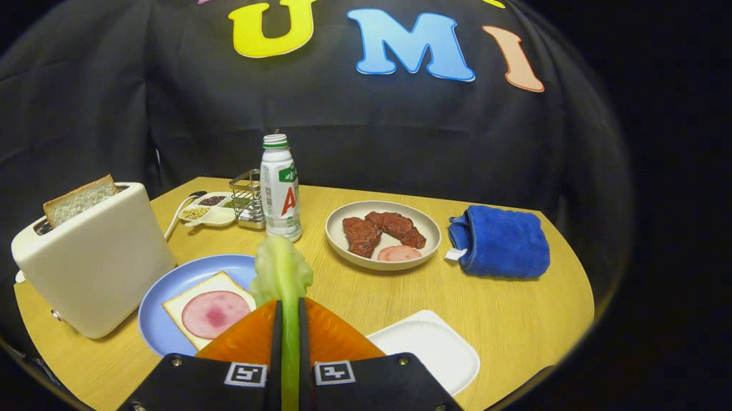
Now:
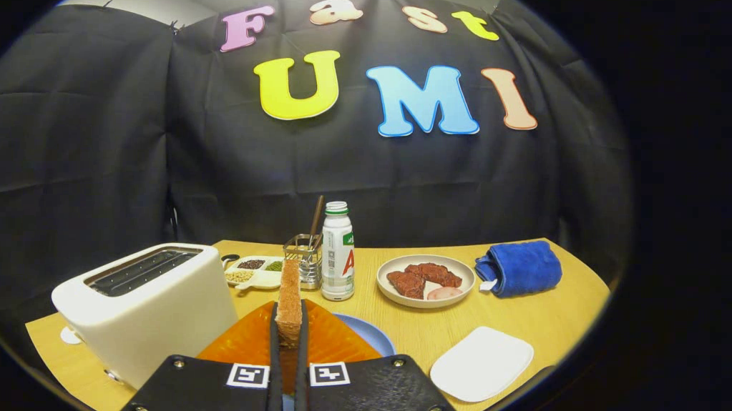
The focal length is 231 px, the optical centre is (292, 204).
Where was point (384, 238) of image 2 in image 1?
[357, 179]
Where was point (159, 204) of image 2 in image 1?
[140, 147]
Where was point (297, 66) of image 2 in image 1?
[272, 9]
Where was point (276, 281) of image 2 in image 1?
[228, 218]
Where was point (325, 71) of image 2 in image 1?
[301, 12]
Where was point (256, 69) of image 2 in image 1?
[231, 15]
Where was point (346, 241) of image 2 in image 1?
[283, 177]
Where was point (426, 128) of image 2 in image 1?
[412, 69]
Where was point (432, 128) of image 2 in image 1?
[419, 69]
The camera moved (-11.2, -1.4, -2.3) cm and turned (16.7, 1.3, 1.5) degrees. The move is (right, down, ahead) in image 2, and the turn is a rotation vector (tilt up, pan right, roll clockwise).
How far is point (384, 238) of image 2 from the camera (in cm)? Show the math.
In image 1: (357, 179)
Lens distortion: too large to triangulate
Depth: about 68.7 cm
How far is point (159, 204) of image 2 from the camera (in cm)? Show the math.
In image 1: (140, 147)
Lens distortion: too large to triangulate
Depth: about 83.2 cm
